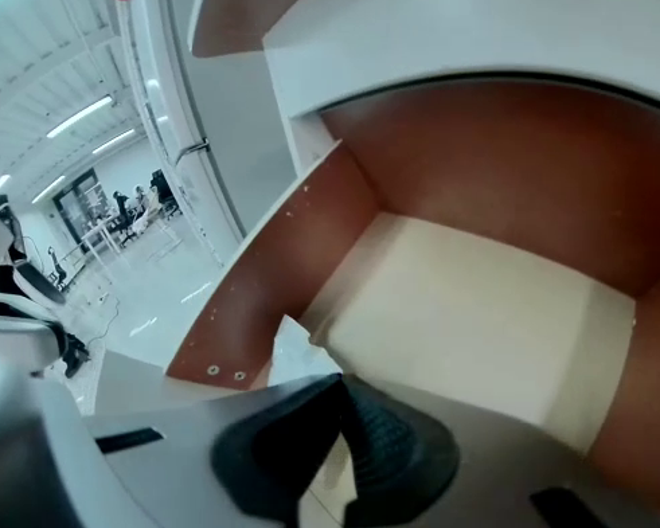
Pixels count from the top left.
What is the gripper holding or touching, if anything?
It appears to be holding a thin, white, crumpled piece of tissue or paper between its fingertips.
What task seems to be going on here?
The gripper seems to be putting a white piece of tissue or paper into an open drawer, or taking it out.
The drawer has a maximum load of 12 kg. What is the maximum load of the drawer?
The drawer's maximum load is 12 kg.
Which one is less deep in the scene, the pale drawer floor located at x=477, y=320 or point x=187, y=130?
pale drawer floor located at x=477, y=320
Quick one: depth of point x=446, y=113? [mm] Just the number.
93
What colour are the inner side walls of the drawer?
The inner side walls of the drawer are reddish brown.
